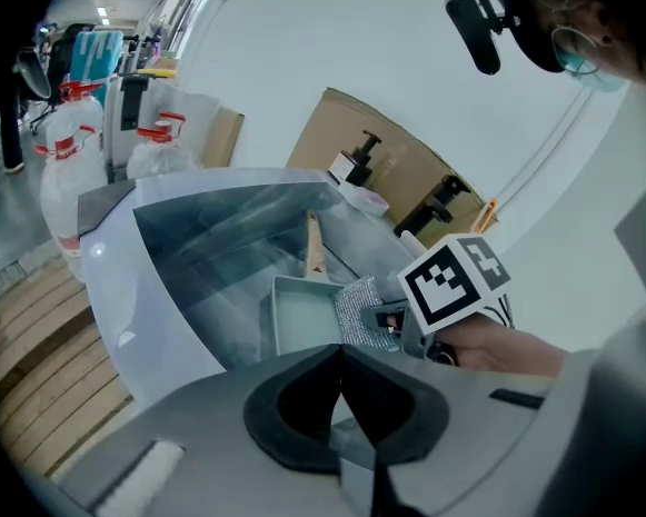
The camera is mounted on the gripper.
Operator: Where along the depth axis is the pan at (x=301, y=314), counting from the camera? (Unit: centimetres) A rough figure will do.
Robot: 26 centimetres
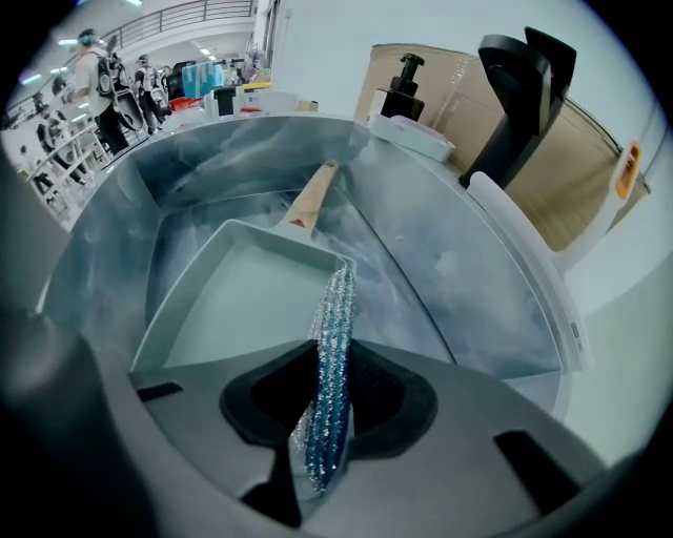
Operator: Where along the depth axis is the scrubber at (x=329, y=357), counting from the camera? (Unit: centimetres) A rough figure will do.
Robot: 9 centimetres
